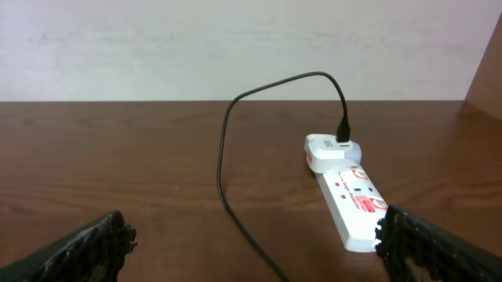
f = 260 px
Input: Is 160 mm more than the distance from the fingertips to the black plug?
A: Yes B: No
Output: B
